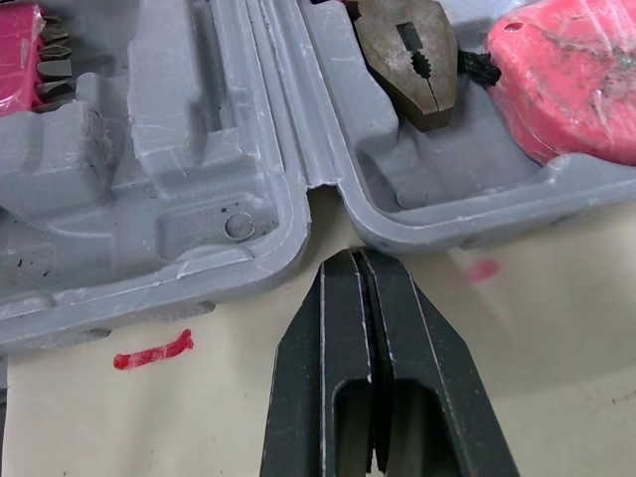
**Quick one: depth of pixel (x=236, y=96) in cm?**
10.5 cm

**Quick one: depth of pixel (x=418, y=245) in cm?**
8.3 cm

**Quick one: depth of pixel (x=385, y=79) in cm?**
10.7 cm

**Quick one: depth of pixel (x=574, y=327) in cm?**
9.3 cm

**Quick one: depth of pixel (x=617, y=313) in cm?**
9.3 cm

**Quick one: depth of pixel (x=478, y=331) in cm?**
9.4 cm

**From this vantage point, how far off is pixel (x=26, y=358) in cm?**
9.5 cm

